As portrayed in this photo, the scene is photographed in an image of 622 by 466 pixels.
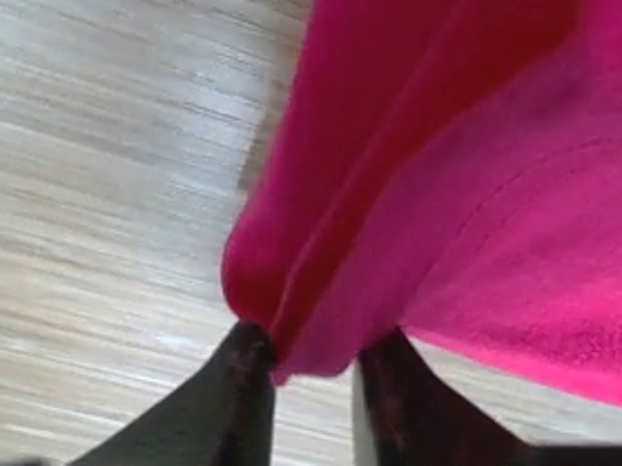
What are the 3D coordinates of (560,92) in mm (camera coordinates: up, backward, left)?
(16, -95, -28)

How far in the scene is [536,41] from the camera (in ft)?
0.299

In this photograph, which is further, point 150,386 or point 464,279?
point 150,386

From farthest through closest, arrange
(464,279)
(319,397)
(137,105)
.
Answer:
(319,397) → (464,279) → (137,105)

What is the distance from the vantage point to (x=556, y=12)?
8.8 cm

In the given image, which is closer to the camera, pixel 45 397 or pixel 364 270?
pixel 364 270

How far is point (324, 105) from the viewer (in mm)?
105

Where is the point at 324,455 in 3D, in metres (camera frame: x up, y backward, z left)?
(-0.053, -0.211, -0.003)

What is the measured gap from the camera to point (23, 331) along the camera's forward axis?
171 mm

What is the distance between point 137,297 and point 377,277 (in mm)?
47

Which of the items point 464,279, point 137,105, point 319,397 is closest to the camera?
point 137,105

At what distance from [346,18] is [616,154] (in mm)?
37

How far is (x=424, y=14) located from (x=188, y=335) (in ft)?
0.294

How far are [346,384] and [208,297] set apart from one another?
0.039 meters

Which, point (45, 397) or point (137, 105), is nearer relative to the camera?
point (137, 105)

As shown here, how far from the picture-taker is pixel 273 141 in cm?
11.3

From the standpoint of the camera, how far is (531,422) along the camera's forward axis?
183 mm

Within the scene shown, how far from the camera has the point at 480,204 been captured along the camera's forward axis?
117 millimetres

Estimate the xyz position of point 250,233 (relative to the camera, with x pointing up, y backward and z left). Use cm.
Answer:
(0.0, -12.6, 0.9)

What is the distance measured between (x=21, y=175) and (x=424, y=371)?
0.209 feet

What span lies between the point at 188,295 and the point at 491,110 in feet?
0.232

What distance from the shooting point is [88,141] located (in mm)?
118

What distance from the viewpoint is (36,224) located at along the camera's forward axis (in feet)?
0.450
